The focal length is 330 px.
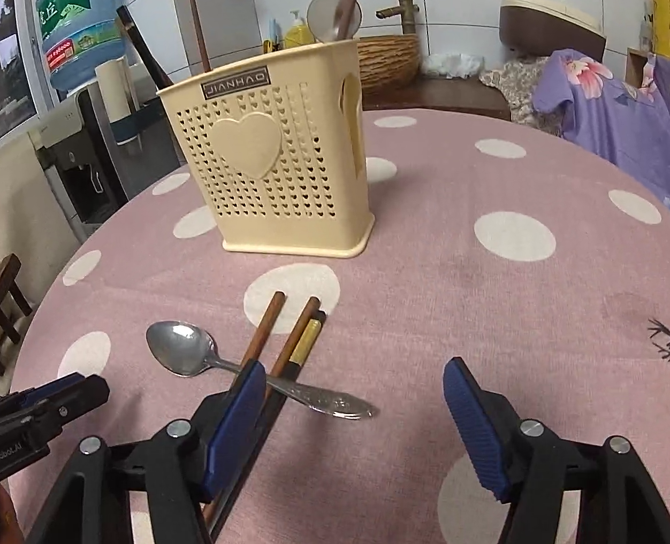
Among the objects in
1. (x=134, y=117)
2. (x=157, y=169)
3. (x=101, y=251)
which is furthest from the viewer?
(x=157, y=169)

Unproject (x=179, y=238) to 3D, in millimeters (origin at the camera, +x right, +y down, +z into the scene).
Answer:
(-169, -36, 326)

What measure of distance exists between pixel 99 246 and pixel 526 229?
497mm

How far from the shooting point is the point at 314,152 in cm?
19.7

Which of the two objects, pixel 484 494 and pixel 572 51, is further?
pixel 572 51

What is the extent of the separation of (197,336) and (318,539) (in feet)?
0.486

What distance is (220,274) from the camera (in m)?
0.264

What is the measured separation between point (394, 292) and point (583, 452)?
16.2 centimetres

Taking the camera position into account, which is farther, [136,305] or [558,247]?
[136,305]

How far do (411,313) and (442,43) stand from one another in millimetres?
1000

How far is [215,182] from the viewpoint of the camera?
0.783 ft

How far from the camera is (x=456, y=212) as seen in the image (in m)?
0.273

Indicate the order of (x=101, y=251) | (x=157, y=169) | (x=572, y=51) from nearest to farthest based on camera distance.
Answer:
(x=101, y=251) < (x=572, y=51) < (x=157, y=169)

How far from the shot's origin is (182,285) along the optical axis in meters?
0.263

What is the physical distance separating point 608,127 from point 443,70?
0.548 metres

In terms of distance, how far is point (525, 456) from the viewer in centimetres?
6.2

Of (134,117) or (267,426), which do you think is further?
(134,117)

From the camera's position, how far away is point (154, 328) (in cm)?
20.4

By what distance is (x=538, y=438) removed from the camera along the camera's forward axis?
0.064 m

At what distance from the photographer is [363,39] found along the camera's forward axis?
56.7 cm

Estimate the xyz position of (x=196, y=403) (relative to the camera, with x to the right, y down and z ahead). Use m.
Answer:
(-0.084, 0.078, 0.174)

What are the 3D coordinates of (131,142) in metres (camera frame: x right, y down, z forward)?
(-0.546, -0.346, 0.704)

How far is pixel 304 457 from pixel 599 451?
128 mm
